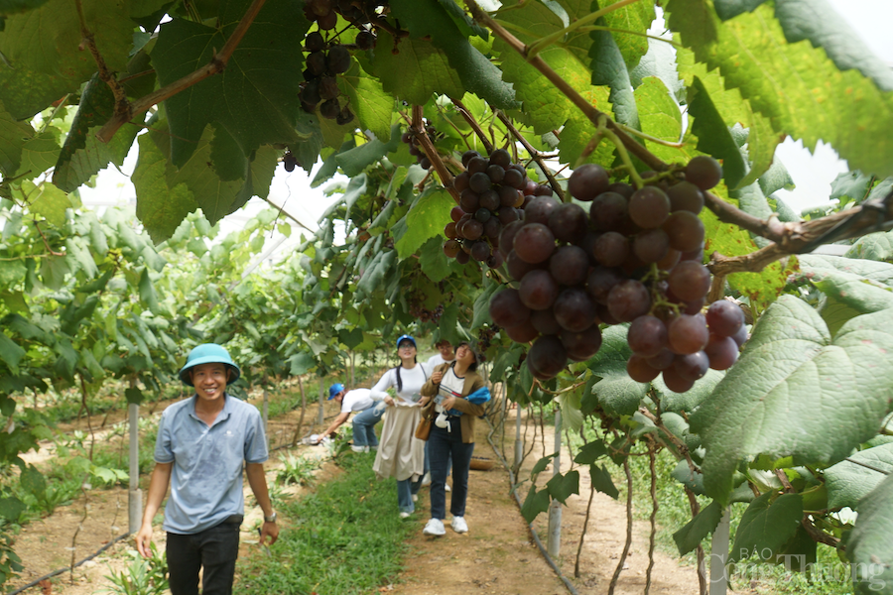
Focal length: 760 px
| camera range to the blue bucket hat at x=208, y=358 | 4016 millimetres |
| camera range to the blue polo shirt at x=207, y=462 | 3971 millimetres |
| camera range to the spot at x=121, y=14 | 1714 millimetres |
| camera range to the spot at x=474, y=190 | 1858 millimetres |
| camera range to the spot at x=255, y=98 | 1705 millimetres |
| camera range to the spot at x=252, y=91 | 1703 millimetres |
